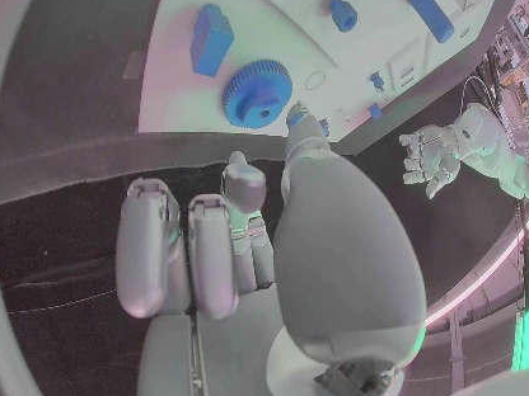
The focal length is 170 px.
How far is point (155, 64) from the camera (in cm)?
7.5
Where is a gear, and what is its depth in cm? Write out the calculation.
Position in the image: (254, 92)
Endpoints: (224, 111), (290, 78)
Size in pixels = √((290 - 224)² + (111 - 78)²) = 74 px
Real size ≈ 5.8 cm
Distance = focal length × real size / size in pixels = 170 × 5.8 / 74 = 13.3 cm
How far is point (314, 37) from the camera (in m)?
0.102
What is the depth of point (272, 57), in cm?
11.8
